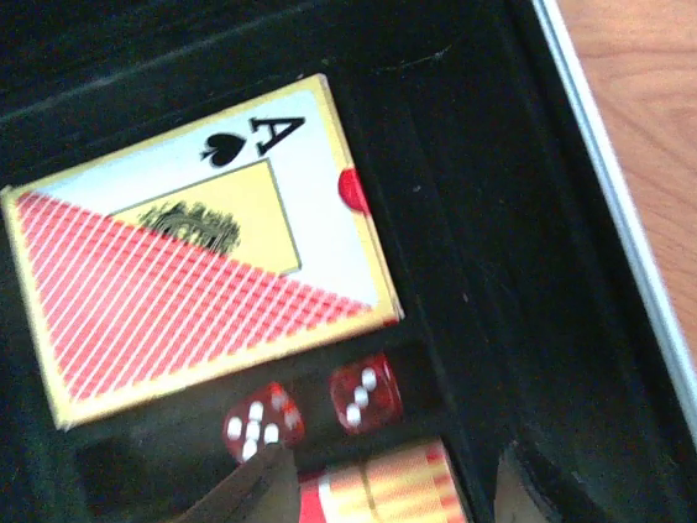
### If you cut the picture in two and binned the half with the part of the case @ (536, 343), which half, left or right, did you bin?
right

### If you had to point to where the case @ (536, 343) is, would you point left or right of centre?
right

